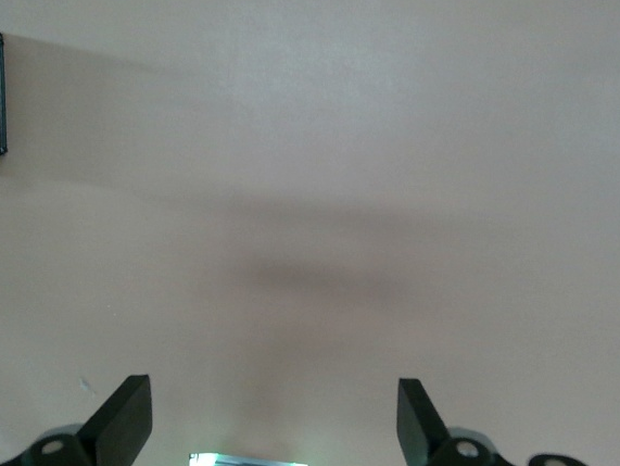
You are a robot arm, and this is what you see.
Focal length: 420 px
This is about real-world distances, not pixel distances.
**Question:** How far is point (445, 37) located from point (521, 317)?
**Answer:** 40.8 cm.

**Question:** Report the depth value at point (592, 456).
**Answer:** 67.9 cm.

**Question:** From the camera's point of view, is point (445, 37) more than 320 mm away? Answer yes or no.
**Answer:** Yes.

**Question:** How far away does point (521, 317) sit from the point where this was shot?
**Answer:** 61.9 cm.

